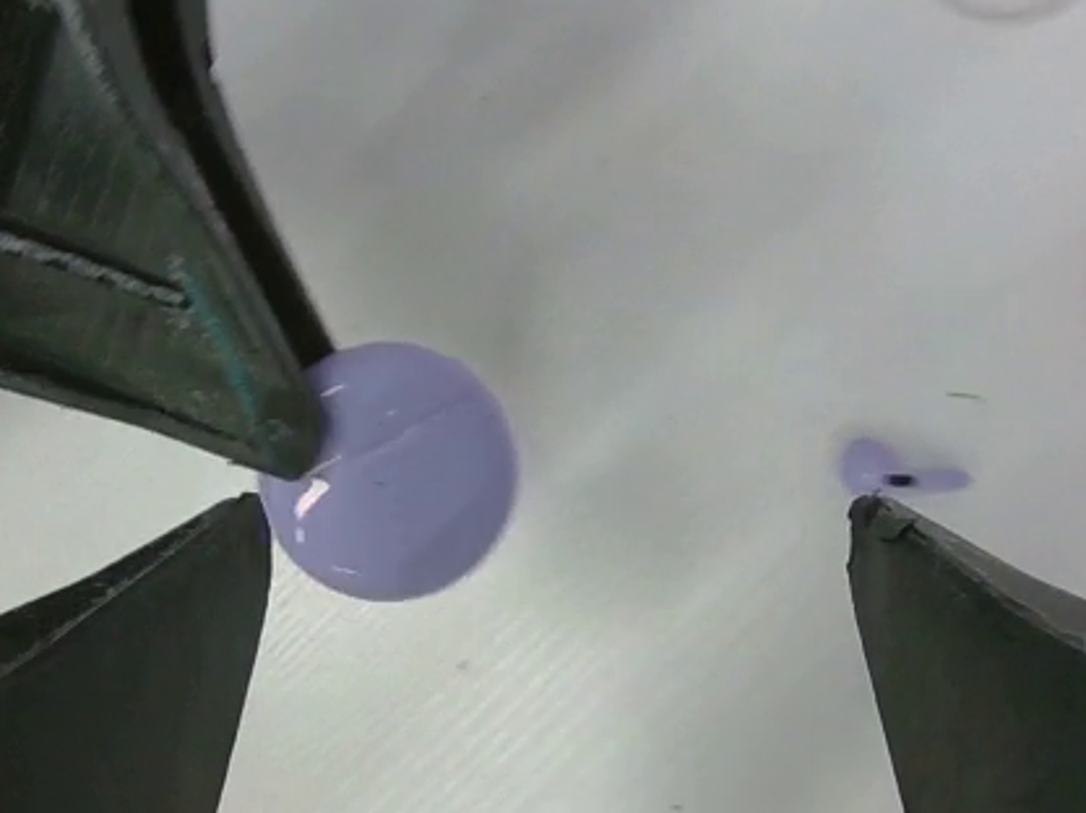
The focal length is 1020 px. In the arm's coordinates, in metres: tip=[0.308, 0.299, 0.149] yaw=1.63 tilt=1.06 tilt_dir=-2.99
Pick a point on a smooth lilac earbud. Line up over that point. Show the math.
Smooth lilac earbud: at (873, 470)
Going straight down, the gripper lands at: (643, 540)
Gap right in the image ≈ 0.063 m
Gap up in the image ≈ 0.018 m
Image right, in the arm's axes = (cos(yaw), sin(yaw)) = (cos(1.63), sin(1.63)) = (-0.059, 0.998)
Image up, in the arm's axes = (-sin(yaw), cos(yaw)) = (-0.998, -0.059)
Move = gap right × image right + gap up × image up = 0.063 × (-0.059, 0.998) + 0.018 × (-0.998, -0.059) = (-0.022, 0.062) m
New position = tip + move = (0.308, 0.299) + (-0.022, 0.062) = (0.286, 0.361) m
Length of the move = √((-0.022)² + 0.062²) = 0.066 m
Lined up before the move (within 0.02 m)? 0.066 ≥ 0.02, so no
